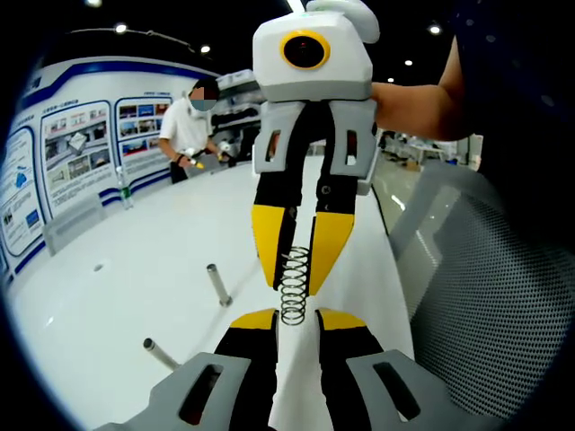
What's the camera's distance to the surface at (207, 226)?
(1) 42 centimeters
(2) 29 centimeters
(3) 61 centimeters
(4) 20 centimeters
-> (1) 42 centimeters
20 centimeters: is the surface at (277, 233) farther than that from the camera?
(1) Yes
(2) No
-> (2) No
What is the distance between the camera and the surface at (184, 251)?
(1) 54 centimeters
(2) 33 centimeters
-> (2) 33 centimeters
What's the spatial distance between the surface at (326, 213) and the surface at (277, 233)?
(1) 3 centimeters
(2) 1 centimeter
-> (1) 3 centimeters
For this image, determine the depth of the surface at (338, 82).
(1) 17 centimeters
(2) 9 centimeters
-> (2) 9 centimeters
